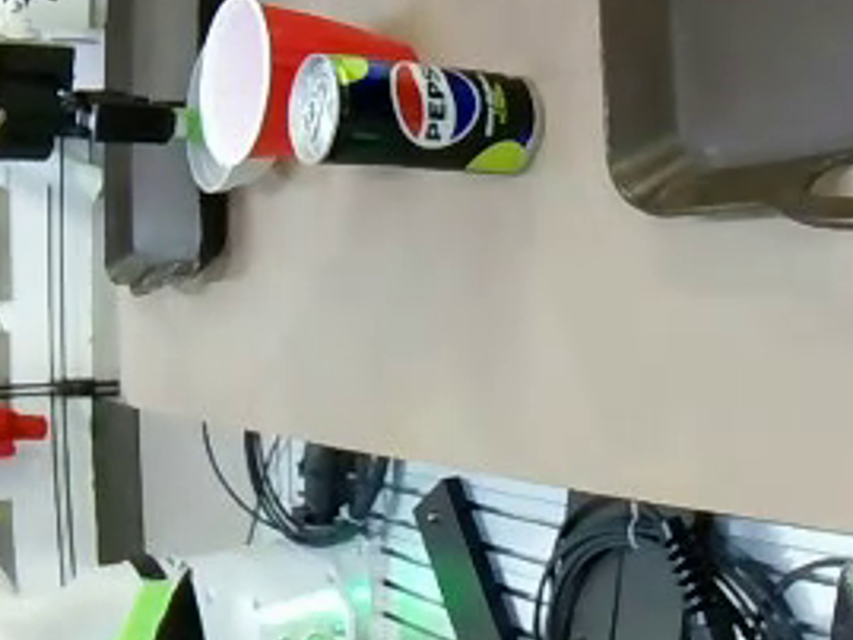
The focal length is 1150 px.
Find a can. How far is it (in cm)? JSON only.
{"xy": [366, 112], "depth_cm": 51.0}
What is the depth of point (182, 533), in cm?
352.9
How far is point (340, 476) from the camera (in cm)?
101.1
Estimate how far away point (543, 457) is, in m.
0.571
